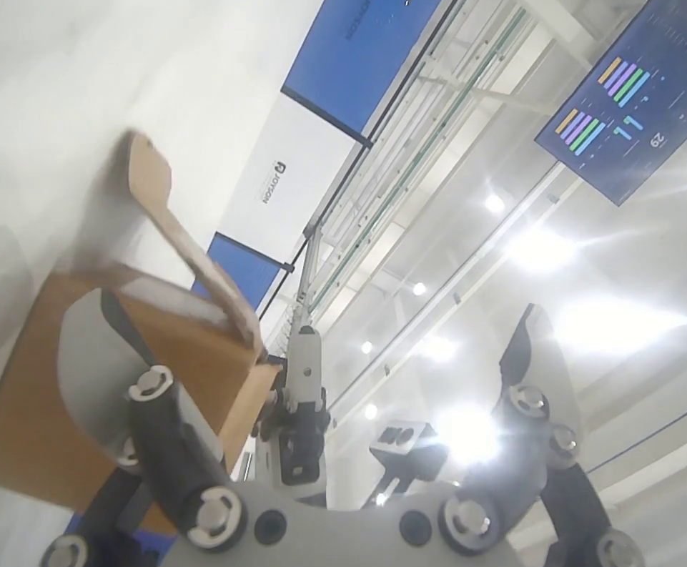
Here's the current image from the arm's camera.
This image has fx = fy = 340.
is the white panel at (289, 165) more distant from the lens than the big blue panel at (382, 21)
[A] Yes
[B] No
A

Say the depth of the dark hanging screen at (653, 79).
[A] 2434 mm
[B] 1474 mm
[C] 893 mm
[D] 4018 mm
A

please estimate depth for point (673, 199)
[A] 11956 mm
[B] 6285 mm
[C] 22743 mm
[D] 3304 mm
D

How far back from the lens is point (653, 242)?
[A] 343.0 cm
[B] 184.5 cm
A

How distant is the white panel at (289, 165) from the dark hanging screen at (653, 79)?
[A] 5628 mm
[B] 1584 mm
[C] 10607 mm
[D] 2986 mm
D

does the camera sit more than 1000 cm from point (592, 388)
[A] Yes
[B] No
B

